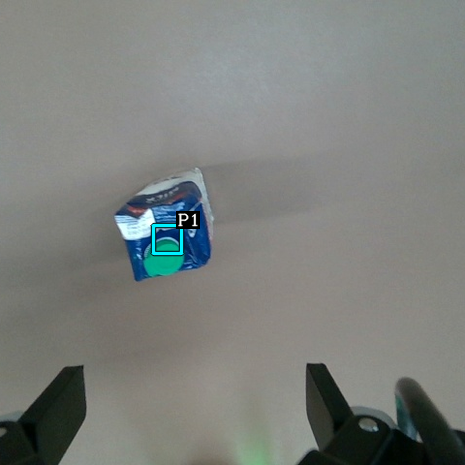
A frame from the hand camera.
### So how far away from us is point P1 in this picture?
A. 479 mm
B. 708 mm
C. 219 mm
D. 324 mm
D. 324 mm

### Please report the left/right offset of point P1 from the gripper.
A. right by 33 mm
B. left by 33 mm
B. left by 33 mm

